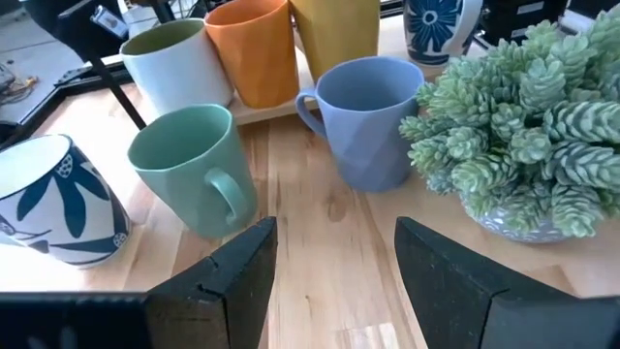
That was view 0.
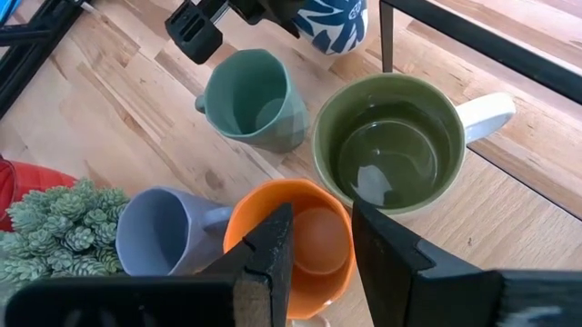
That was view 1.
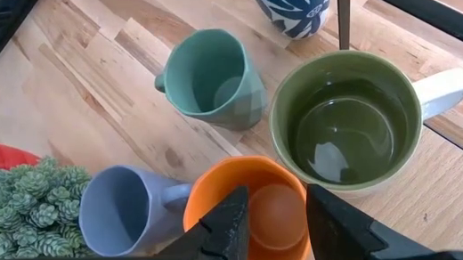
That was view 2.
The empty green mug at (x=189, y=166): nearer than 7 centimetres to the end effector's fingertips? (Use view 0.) no
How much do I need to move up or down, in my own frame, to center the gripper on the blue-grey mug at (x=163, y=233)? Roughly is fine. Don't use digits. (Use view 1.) down fourteen centimetres
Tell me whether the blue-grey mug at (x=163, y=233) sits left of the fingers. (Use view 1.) yes
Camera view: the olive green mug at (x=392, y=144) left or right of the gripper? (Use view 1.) right
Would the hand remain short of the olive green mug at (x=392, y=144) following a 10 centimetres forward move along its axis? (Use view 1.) yes
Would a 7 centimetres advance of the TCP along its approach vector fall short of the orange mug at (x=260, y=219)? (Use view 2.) yes
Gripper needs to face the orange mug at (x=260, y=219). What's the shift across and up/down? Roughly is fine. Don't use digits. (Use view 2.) left zero centimetres / down eleven centimetres
